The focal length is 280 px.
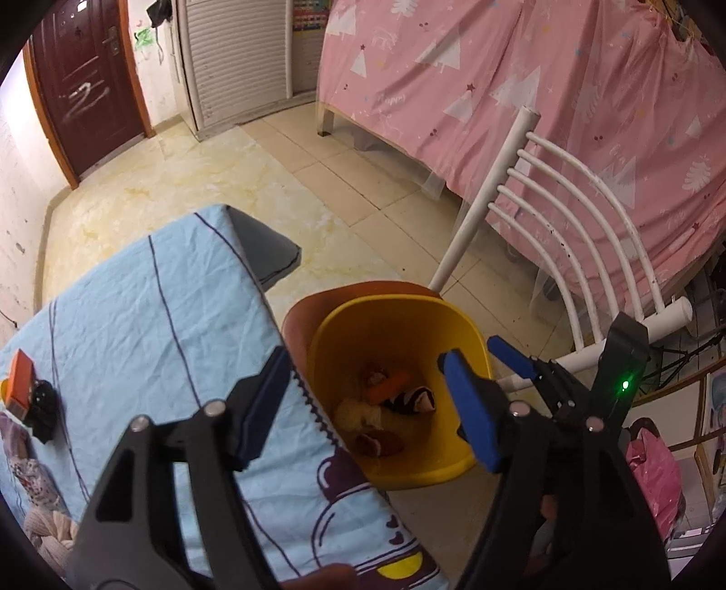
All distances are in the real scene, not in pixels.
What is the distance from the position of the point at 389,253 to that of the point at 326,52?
120.9cm

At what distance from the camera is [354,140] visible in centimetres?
161.4

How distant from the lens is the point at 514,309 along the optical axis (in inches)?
45.34

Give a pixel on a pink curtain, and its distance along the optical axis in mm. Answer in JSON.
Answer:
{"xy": [545, 100], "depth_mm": 676}

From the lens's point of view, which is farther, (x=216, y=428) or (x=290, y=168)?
(x=290, y=168)

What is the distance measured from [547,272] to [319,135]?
1.57 m

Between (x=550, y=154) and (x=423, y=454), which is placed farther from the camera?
(x=550, y=154)

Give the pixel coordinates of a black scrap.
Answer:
[43, 409]

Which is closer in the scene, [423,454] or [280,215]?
[423,454]

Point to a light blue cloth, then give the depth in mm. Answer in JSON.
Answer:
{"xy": [150, 327], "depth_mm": 175}

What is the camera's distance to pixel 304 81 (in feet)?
5.80

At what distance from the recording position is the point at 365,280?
113.1 cm

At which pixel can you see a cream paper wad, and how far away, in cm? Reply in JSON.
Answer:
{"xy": [354, 415], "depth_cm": 45.7}

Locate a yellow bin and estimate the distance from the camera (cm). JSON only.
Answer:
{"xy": [472, 336], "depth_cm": 33.8}

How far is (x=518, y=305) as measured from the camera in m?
1.16

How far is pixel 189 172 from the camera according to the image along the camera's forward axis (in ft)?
4.46

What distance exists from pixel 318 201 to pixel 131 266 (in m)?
1.20

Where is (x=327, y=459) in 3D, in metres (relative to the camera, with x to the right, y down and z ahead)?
(-0.025, 0.111, 0.153)

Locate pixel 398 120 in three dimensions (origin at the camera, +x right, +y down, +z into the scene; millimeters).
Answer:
(146, -788, 1154)

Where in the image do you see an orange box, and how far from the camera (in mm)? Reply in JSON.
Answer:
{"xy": [388, 386], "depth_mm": 461}

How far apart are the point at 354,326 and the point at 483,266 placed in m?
1.06

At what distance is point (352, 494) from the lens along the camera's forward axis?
0.467ft

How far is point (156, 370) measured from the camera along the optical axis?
160 mm
